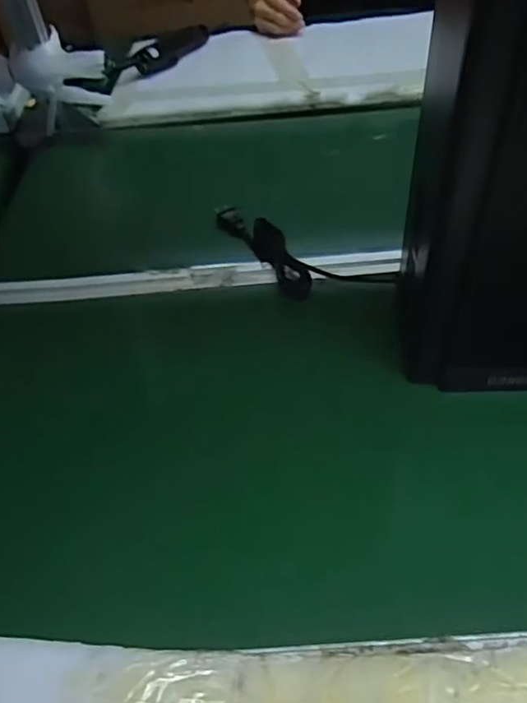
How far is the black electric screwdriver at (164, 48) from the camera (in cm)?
109.7
